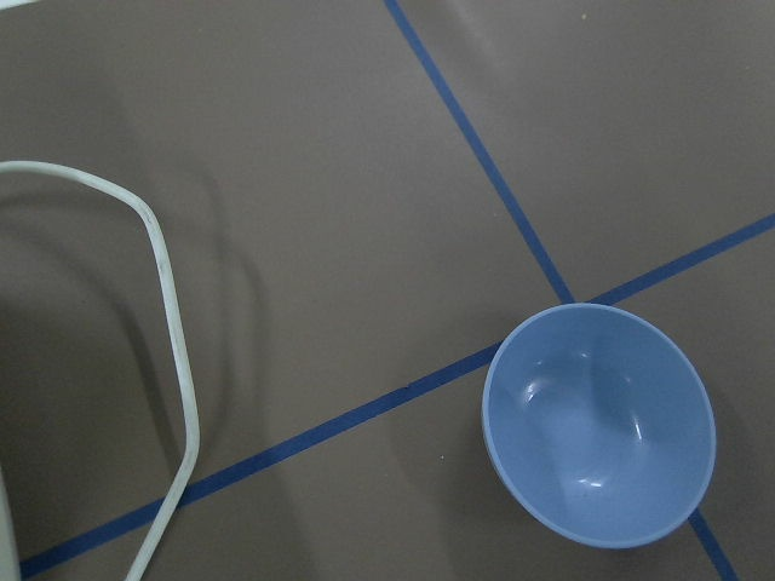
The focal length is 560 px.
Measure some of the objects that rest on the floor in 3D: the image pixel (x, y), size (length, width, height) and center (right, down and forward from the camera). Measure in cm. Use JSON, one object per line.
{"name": "blue plastic bowl", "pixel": [595, 420], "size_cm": [11.9, 11.2, 3.8], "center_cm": [11.0, 6.8, 30.5]}

